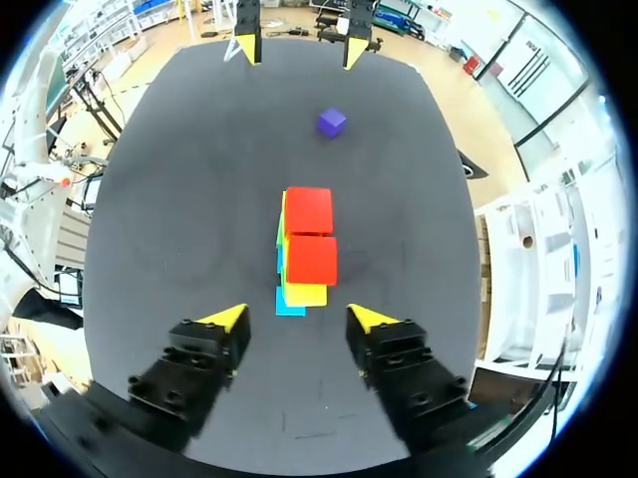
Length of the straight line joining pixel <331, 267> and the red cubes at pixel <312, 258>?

1.3 centimeters

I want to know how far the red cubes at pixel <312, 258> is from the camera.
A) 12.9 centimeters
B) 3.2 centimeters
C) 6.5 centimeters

A

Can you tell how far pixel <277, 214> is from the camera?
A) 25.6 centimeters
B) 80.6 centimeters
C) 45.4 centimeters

A

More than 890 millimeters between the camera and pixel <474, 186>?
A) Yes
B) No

A

